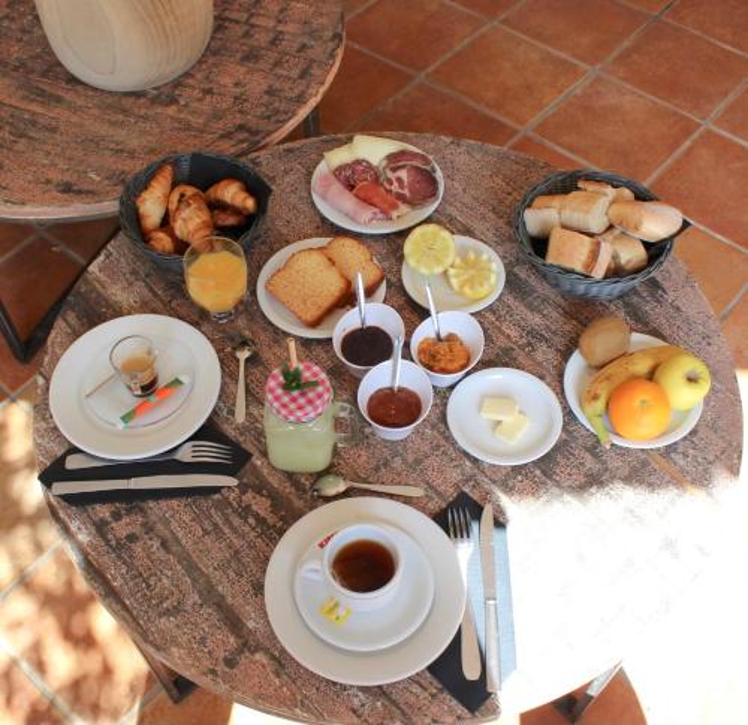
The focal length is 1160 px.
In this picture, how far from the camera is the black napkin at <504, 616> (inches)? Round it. 51 in
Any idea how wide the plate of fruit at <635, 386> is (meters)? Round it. 0.18 m
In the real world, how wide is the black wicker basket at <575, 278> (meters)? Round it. 0.20 m
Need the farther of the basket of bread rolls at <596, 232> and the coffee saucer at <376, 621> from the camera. the basket of bread rolls
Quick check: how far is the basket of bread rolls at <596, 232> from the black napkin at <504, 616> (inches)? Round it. 22 in
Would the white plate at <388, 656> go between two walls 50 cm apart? yes
